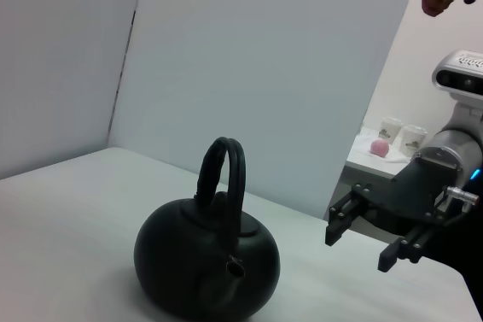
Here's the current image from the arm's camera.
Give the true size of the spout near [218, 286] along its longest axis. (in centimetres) 4.2 cm.
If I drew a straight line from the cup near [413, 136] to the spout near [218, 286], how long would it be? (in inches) I get 67.1 in.
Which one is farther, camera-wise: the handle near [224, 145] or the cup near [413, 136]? The cup is more distant.
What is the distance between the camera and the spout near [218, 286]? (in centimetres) It's 39.4 cm away.
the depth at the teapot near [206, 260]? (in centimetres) It's 39.2 cm away.
